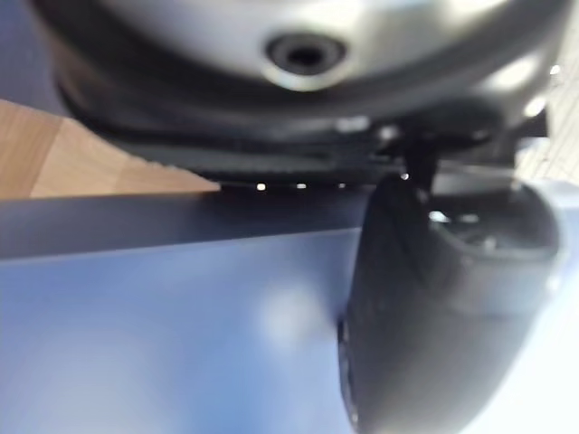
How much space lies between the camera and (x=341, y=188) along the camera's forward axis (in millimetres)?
85

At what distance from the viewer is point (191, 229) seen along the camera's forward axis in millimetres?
68

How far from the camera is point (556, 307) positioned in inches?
3.84

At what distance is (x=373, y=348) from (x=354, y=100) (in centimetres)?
5.2

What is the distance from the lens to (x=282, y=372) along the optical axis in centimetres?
8.5

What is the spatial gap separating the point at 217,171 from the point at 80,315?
0.044 metres

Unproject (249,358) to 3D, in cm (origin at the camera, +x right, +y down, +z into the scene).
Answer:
(-1.5, 3.6, 7.8)

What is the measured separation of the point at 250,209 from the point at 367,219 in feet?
0.113

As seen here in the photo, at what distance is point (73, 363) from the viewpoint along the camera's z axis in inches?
2.38

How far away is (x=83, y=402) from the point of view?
6.4 cm

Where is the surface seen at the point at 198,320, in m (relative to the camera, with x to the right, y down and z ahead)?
(-0.026, 0.022, 0.069)

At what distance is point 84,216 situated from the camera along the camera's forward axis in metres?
0.070

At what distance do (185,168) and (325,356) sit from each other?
0.068 meters

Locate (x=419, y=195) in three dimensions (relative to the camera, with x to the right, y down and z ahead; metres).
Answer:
(0.021, -0.007, 0.049)

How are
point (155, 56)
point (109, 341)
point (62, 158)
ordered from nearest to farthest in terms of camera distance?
point (155, 56) < point (109, 341) < point (62, 158)

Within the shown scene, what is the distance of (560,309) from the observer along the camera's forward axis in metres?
0.105

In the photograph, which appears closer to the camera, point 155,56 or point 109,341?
point 155,56

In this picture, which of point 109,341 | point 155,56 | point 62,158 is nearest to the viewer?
point 155,56

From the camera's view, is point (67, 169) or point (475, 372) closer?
point (475, 372)

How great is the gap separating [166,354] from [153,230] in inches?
1.24

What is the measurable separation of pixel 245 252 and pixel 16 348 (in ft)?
0.168

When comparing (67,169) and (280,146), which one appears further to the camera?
(67,169)

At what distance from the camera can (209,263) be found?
0.066 meters
